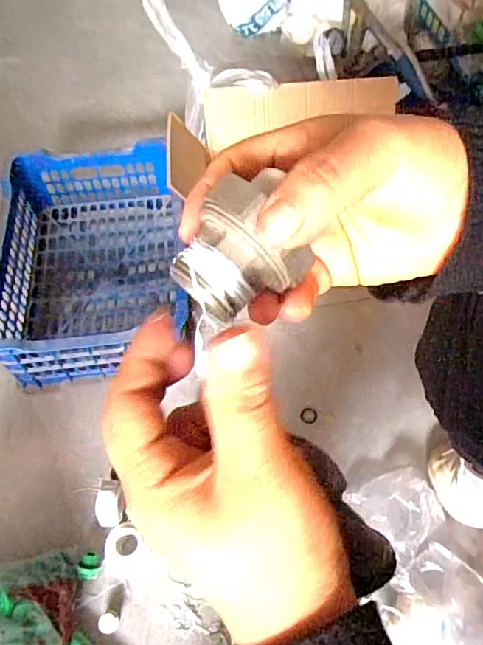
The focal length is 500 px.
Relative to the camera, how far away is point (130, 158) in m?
0.917

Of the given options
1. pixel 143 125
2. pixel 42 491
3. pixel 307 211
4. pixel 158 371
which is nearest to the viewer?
pixel 307 211

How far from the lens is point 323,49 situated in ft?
2.896

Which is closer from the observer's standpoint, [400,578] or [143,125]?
[400,578]

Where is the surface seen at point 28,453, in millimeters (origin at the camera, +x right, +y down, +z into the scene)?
(-319, 197, 744)

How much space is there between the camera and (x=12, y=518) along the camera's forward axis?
687mm

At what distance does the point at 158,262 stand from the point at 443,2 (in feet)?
2.949

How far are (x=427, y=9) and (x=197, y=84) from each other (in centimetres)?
66.4

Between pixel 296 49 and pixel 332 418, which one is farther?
pixel 296 49

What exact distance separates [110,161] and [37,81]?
0.478 m

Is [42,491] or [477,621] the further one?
[42,491]

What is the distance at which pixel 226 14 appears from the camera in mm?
1348

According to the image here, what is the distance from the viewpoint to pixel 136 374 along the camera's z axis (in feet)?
0.615

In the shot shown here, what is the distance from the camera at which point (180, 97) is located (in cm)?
117.5

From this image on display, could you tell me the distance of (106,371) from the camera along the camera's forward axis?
776 mm

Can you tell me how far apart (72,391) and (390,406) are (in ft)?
1.621

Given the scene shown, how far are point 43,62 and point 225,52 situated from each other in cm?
44.7

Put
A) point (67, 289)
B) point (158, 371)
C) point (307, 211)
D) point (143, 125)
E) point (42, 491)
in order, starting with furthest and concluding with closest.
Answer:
point (143, 125), point (67, 289), point (42, 491), point (158, 371), point (307, 211)

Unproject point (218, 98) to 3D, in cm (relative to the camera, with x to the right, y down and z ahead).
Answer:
(-3.6, -35.2, 80.4)

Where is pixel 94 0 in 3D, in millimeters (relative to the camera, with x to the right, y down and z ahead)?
(-447, -981, 1578)

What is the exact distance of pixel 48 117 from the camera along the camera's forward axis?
1.189 m

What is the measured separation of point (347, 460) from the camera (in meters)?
0.712

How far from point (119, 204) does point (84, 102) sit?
381mm
